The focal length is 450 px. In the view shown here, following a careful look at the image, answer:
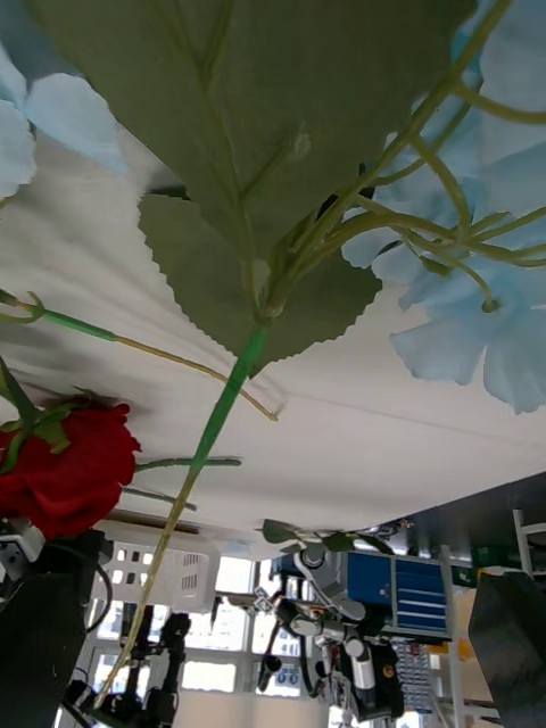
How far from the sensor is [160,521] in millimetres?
688

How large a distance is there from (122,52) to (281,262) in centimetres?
4.6

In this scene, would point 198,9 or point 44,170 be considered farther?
point 44,170

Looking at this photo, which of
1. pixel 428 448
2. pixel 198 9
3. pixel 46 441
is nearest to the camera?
pixel 198 9

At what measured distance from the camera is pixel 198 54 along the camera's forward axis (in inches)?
2.63

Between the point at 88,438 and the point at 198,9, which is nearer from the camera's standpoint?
the point at 198,9

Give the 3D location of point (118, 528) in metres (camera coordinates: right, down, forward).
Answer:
(-0.219, 0.240, 0.656)

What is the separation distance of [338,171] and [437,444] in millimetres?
267

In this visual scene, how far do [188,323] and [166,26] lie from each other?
5.80 inches

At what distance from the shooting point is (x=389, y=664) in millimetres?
2127

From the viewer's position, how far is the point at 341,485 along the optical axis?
419 mm

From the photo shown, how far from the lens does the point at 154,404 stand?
0.966ft

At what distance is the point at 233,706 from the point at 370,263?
4735 millimetres

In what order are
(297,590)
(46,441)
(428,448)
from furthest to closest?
1. (297,590)
2. (428,448)
3. (46,441)

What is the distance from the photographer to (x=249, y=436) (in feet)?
1.08

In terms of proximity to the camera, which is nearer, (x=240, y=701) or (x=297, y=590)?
(x=240, y=701)

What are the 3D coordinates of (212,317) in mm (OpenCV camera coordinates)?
(-23, -20, 186)

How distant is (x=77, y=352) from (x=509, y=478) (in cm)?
33.7

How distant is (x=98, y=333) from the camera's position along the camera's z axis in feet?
0.59

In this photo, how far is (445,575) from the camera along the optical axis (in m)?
4.30

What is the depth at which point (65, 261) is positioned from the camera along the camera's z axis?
0.583 ft

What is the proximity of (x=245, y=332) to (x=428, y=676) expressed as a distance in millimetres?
5241

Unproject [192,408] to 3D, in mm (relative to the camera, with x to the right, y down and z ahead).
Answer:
(-49, 28, 294)
